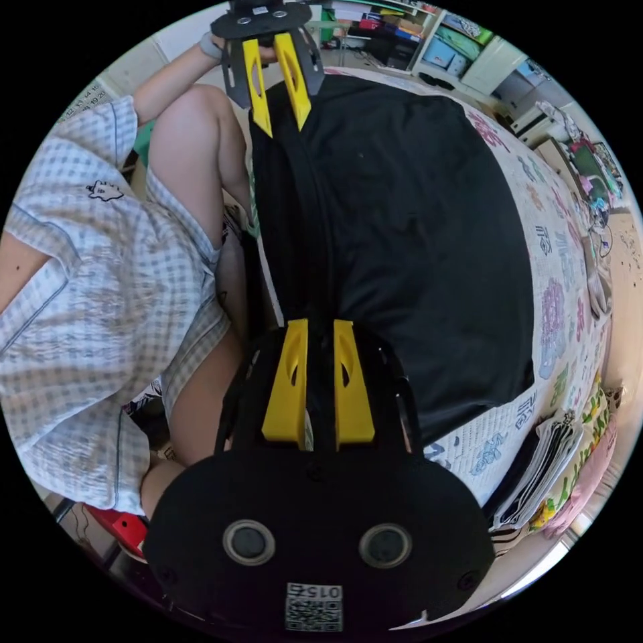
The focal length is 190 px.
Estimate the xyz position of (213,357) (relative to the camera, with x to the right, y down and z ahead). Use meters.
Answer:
(-0.190, 0.057, 0.301)

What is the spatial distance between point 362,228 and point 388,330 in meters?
0.104

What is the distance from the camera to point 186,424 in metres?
0.226

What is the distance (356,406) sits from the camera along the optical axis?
0.222ft

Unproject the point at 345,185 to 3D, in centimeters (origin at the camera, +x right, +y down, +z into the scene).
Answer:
(2.5, -14.2, 16.2)

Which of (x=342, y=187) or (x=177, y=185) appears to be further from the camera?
(x=177, y=185)

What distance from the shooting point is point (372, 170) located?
15.6 centimetres

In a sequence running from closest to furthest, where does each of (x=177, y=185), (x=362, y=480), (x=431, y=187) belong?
(x=362, y=480)
(x=431, y=187)
(x=177, y=185)

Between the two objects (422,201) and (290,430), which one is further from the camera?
(422,201)

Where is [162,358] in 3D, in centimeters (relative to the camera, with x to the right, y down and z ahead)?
(-27.2, 5.8, 25.3)

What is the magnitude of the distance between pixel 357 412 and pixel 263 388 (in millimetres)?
39

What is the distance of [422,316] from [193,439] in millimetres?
355

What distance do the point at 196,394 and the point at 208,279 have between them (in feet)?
0.777

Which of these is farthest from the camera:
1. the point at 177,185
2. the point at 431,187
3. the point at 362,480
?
the point at 177,185

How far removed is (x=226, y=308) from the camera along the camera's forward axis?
1.372 ft

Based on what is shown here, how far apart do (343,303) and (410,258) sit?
0.082m

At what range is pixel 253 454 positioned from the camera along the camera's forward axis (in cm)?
4.7

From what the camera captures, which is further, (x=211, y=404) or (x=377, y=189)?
(x=211, y=404)

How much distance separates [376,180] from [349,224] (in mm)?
59

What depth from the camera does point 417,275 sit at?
172mm

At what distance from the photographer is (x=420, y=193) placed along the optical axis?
0.160 m

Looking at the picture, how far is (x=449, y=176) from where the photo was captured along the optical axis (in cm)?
15.8

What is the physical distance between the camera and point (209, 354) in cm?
29.9
